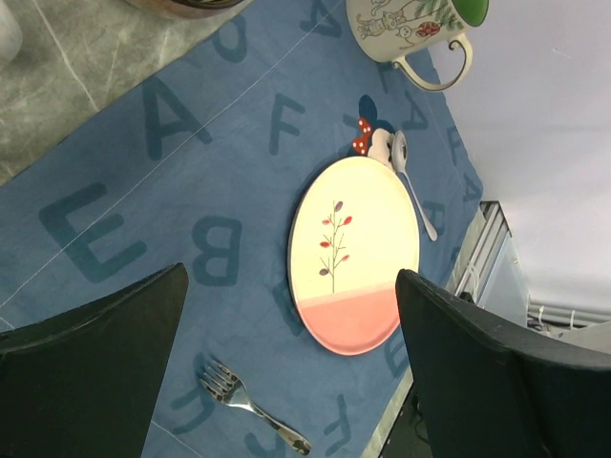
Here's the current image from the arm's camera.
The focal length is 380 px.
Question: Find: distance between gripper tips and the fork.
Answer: Around 19.0 cm.

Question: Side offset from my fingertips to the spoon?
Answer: Right 11.5 cm.

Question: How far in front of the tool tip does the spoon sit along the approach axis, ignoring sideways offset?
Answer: Around 28.2 cm.

